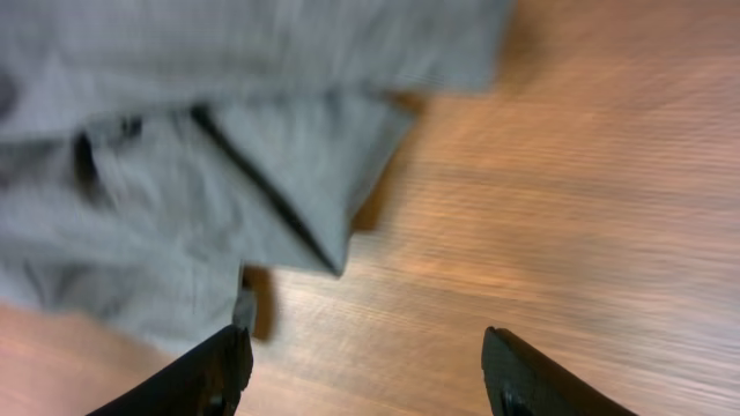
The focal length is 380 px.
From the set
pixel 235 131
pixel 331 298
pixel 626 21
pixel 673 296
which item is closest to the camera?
pixel 626 21

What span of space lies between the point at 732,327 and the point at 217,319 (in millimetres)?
236

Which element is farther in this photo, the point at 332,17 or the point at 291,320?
the point at 291,320

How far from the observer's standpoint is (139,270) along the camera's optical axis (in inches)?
9.19

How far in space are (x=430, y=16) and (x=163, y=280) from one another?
0.680 feet

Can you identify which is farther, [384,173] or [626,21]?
[384,173]

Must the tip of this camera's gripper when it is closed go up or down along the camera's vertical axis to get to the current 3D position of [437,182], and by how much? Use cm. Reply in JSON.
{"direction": "up", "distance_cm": 4.5}

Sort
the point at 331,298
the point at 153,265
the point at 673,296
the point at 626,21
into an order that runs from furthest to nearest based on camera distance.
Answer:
the point at 153,265 → the point at 331,298 → the point at 673,296 → the point at 626,21

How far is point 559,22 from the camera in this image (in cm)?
12.3

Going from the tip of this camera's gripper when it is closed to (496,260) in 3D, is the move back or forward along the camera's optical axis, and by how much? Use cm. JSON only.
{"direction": "forward", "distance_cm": 6.4}

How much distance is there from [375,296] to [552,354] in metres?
0.08

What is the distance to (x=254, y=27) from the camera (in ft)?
0.51

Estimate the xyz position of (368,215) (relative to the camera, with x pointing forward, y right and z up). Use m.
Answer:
(0.172, 0.001, -0.004)

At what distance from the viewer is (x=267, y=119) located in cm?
16.6

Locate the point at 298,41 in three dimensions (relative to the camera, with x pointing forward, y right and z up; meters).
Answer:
(0.151, -0.027, 0.067)

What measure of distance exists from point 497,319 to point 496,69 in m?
0.11

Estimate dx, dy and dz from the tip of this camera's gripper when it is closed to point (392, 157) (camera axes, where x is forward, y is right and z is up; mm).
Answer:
(64, 11, 56)

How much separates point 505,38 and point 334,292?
13.8 centimetres

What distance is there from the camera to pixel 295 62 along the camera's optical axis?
15.4 cm

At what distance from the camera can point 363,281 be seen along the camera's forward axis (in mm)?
186

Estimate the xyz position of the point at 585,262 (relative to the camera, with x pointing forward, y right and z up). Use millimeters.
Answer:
(147, 86, -22)

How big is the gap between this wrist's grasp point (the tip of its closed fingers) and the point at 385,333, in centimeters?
10.3

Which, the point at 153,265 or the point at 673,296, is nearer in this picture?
the point at 673,296

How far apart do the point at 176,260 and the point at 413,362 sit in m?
0.14

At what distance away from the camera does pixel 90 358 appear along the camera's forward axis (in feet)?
1.00

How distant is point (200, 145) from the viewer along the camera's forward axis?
0.18 m

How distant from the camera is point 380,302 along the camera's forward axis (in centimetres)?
18.7
